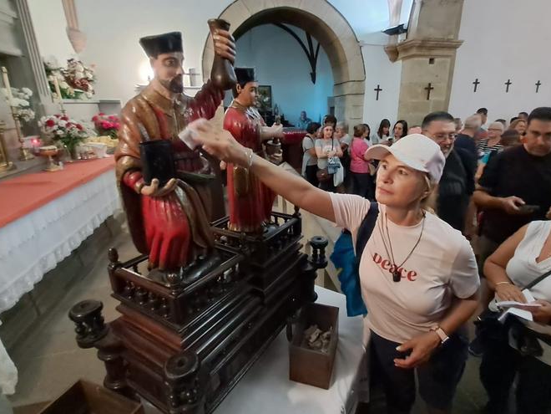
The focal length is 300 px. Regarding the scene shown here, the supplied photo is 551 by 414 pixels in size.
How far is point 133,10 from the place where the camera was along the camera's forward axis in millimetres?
5495

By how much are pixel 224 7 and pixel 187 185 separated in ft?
19.6

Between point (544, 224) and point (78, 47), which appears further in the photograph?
point (78, 47)

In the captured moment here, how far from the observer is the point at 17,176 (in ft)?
11.1

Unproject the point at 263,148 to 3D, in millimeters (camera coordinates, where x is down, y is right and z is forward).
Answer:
(-381, -72, 1946)

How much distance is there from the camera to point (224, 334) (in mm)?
1284

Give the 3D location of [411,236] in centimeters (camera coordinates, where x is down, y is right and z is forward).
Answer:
(12, 55, 115)

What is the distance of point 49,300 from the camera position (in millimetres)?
3041

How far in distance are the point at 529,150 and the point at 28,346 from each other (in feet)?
13.6

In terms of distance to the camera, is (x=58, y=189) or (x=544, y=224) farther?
(x=58, y=189)

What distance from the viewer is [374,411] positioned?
6.05 feet

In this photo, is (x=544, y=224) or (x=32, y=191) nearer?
(x=544, y=224)

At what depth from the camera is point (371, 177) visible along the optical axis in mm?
4683

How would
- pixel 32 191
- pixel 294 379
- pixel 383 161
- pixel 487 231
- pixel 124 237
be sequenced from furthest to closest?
pixel 124 237, pixel 32 191, pixel 487 231, pixel 294 379, pixel 383 161

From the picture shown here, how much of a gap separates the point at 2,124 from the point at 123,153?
3.18 m

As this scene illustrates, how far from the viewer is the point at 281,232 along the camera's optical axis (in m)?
1.78

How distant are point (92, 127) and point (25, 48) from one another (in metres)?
1.15

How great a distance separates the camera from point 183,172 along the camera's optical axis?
4.20 feet

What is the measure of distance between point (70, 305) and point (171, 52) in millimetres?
2946

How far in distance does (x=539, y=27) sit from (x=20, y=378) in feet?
32.5

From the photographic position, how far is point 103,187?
152 inches

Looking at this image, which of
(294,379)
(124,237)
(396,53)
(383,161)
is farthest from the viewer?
(396,53)

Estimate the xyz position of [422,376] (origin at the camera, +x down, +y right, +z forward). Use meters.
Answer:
(0.79, 0.69, 1.35)
